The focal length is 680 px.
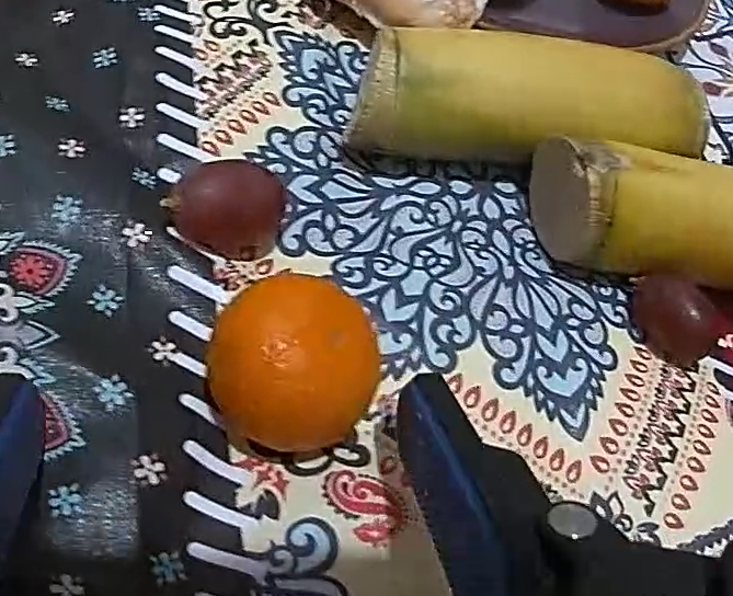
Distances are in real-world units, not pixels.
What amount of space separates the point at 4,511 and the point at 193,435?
0.143 feet

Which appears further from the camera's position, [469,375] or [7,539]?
[469,375]

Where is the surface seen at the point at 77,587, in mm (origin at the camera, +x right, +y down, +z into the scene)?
(-48, 53, 105)

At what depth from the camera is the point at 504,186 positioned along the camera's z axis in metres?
0.182

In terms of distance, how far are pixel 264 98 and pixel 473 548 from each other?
0.431 feet

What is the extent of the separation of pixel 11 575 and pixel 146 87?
0.125m

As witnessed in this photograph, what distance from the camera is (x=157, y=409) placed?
0.126 meters

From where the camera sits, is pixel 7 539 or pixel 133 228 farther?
pixel 133 228

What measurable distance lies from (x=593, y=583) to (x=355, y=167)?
0.125 metres

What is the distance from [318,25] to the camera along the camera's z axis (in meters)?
0.194

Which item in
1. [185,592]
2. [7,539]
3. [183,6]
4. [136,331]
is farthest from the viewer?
[183,6]

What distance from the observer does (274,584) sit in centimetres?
11.5

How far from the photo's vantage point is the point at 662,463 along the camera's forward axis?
149 mm

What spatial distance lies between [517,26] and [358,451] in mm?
155

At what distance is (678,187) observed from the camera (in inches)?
6.43

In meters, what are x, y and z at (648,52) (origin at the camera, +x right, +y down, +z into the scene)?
(0.101, -0.079, 0.207)

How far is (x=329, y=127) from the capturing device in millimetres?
179

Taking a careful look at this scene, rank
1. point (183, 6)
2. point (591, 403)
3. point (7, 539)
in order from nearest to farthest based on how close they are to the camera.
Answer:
point (7, 539) → point (591, 403) → point (183, 6)

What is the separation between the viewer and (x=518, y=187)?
0.183m

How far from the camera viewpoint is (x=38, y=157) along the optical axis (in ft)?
0.460

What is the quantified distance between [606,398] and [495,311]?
35mm

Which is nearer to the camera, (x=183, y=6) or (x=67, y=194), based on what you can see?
(x=67, y=194)

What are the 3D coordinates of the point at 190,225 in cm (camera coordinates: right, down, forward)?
(-3.8, -1.6, 14.2)
